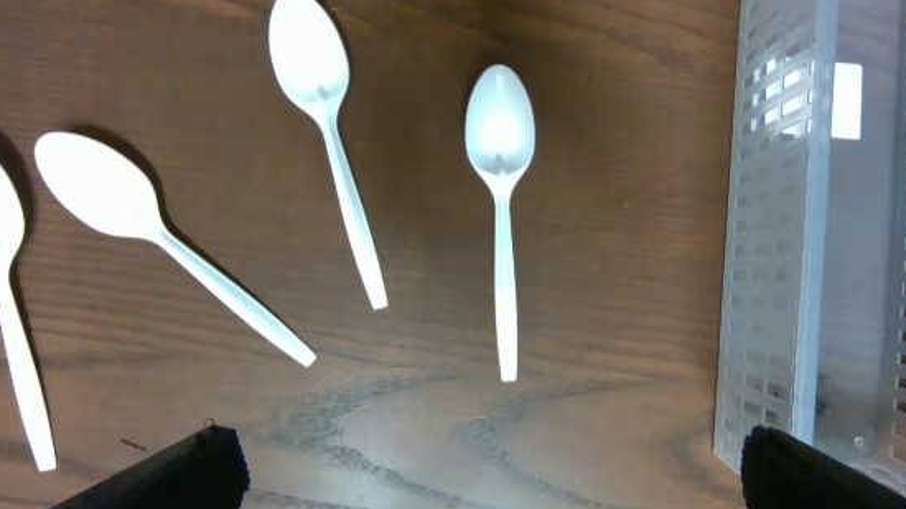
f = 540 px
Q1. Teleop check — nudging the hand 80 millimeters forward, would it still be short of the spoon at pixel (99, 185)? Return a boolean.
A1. True

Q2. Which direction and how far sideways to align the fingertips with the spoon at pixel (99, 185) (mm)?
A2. Left 196 millimeters.

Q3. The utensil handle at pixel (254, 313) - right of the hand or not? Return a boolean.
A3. False

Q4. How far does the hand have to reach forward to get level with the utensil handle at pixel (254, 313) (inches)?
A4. ~6.7 inches.

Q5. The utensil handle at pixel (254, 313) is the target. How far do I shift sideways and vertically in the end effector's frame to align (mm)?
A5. Left 122 millimeters / down 74 millimeters.

